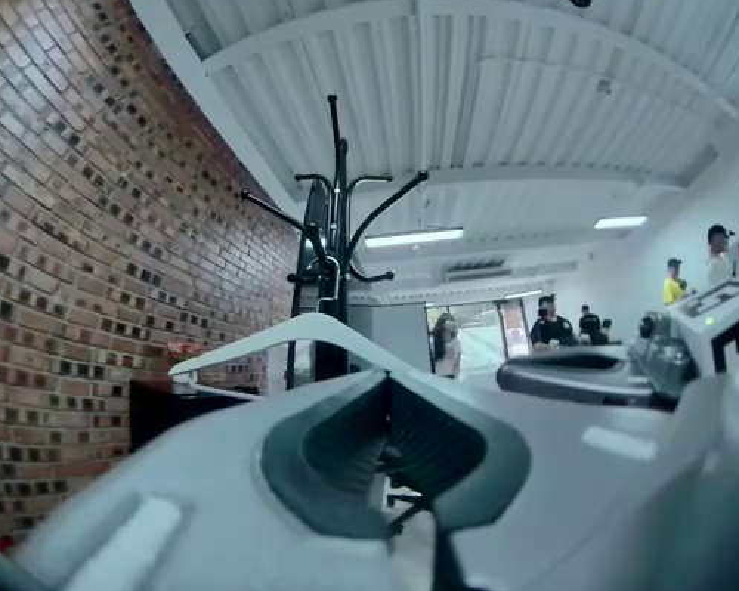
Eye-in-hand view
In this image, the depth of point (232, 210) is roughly 121 cm.
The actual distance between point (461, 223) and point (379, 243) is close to 122 cm.
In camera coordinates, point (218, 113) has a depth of 93 cm.
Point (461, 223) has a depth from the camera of 268 cm.
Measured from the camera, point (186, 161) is 82 cm away.
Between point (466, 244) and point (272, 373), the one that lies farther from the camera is point (466, 244).
